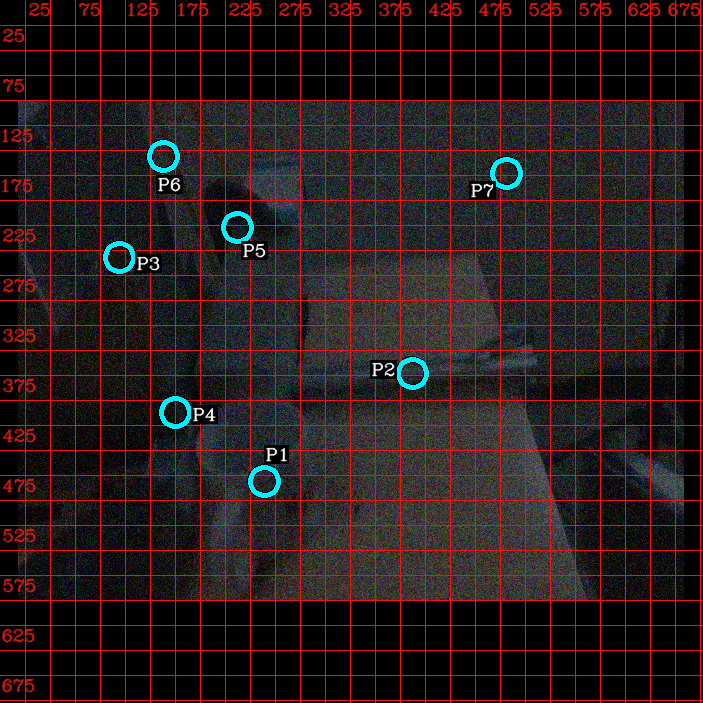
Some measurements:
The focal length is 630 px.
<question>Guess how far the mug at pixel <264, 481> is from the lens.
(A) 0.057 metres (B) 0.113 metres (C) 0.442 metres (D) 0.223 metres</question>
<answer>C</answer>
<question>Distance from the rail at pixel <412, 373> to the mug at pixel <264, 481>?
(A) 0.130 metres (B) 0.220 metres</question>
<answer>B</answer>
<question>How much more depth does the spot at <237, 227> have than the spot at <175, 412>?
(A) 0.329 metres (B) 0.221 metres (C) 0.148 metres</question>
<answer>B</answer>
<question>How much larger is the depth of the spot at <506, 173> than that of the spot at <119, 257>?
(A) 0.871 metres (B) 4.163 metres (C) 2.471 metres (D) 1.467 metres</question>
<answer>A</answer>
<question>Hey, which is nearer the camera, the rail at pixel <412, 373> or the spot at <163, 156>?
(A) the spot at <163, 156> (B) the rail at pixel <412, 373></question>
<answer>B</answer>
